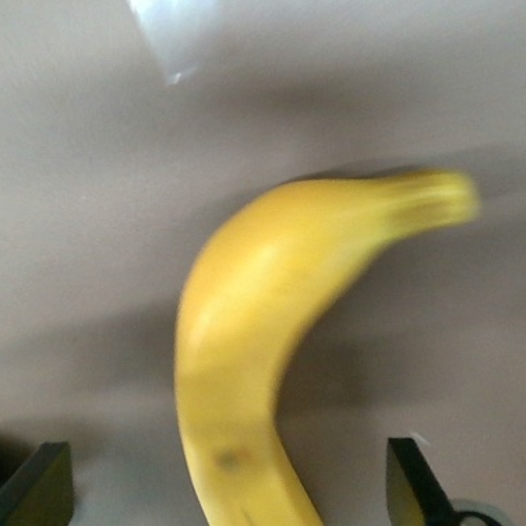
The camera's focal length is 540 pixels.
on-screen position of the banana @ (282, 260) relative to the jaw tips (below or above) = above
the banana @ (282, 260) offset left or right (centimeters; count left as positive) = -1.5
